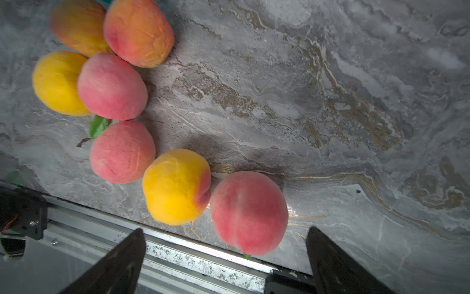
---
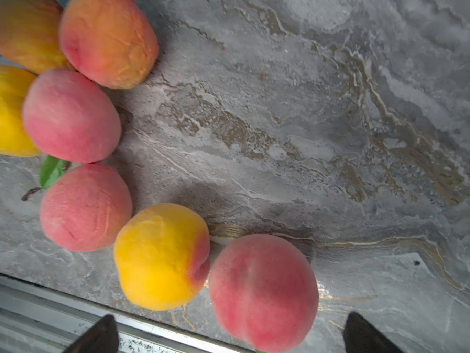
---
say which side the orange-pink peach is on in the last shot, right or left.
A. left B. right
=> A. left
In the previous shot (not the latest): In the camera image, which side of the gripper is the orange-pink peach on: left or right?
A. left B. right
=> A. left
